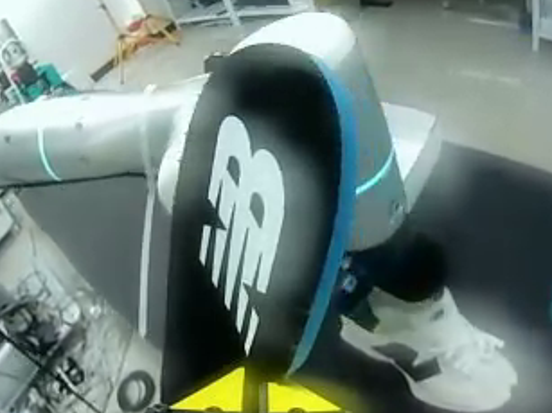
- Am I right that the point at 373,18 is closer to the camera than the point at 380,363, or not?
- no
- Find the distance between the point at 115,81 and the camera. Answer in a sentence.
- Measured from the camera, the point at 115,81 is 418 centimeters away.
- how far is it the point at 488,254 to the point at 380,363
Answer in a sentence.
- Measured in 3D, the distance from the point at 488,254 to the point at 380,363 is 27 centimeters.
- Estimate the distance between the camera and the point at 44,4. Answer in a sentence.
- The point at 44,4 lies at roughly 336 centimeters from the camera.
